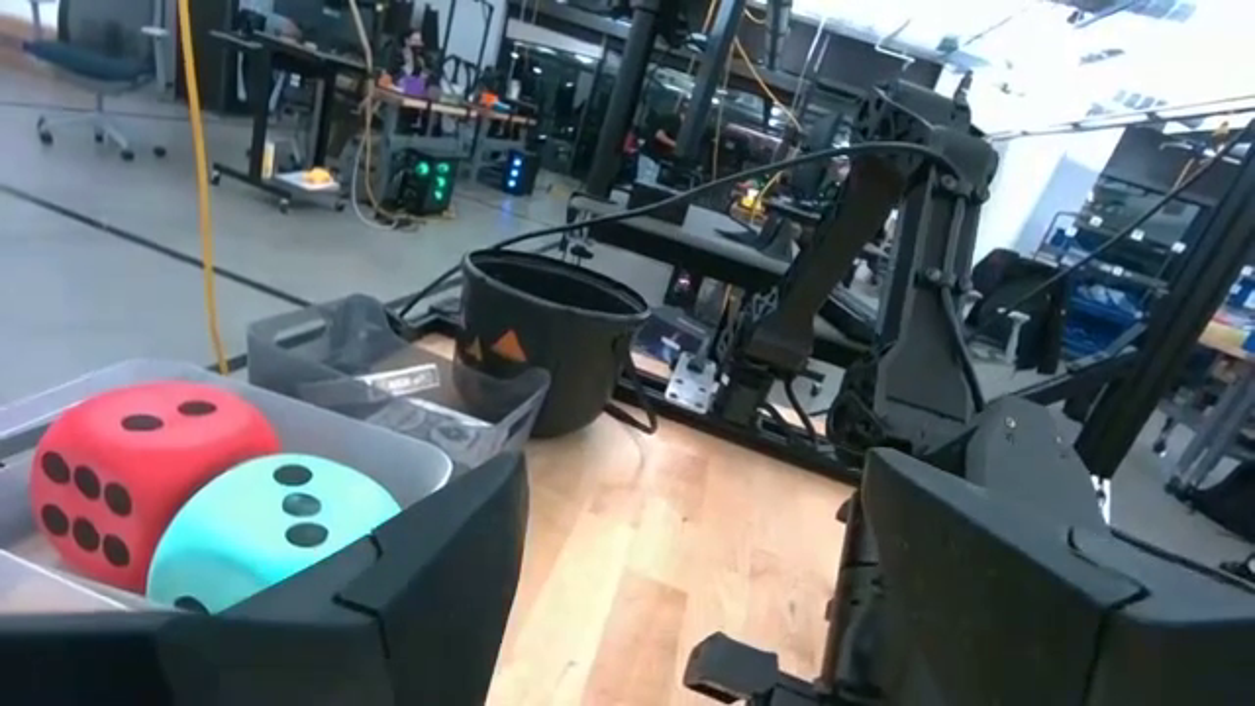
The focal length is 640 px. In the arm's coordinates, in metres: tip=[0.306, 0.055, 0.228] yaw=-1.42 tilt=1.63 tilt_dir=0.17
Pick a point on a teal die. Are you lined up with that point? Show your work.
Teal die: pixel (289, 506)
Where the gripper would land if lowered vertically: below the image
Error right in the image ≈ -0.130 m
Error up in the image ≈ 0.154 m
Image right, in the arm's axes = (cos(yaw), sin(yaw)) = (cos(-1.42), sin(-1.42)) = (0.150, -0.989)
Image up, in the arm's axes = (-sin(yaw), cos(yaw)) = (0.989, 0.150)
Move = error right × image right + error up × image up = -0.130 × (0.150, -0.989) + 0.154 × (0.989, 0.150) = (0.133, 0.152) m
Target = tip + move = (0.306, 0.055) + (0.133, 0.152) = (0.439, 0.207) m
Length of the move = √(0.133² + 0.152²) = 0.202 m
Lined up (within 0.02 m)? 0.202 ≥ 0.02, so no
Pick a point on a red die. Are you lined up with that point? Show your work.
Red die: pixel (146, 442)
Where the gripper would land if lowered vertically: below the image
Error right in the image ≈ -0.208 m
Error up in the image ≈ 0.171 m
Image right, in the arm's axes = (cos(yaw), sin(yaw)) = (cos(-1.42), sin(-1.42)) = (0.150, -0.989)
Image up, in the arm's axes = (-sin(yaw), cos(yaw)) = (0.989, 0.150)
Move = error right × image right + error up × image up = -0.208 × (0.150, -0.989) + 0.171 × (0.989, 0.150) = (0.138, 0.231) m
Target = tip + move = (0.306, 0.055) + (0.138, 0.231) = (0.444, 0.286) m
Length of the move = √(0.138² + 0.231²) = 0.269 m
Lined up (within 0.02 m)? 0.269 ≥ 0.02, so no
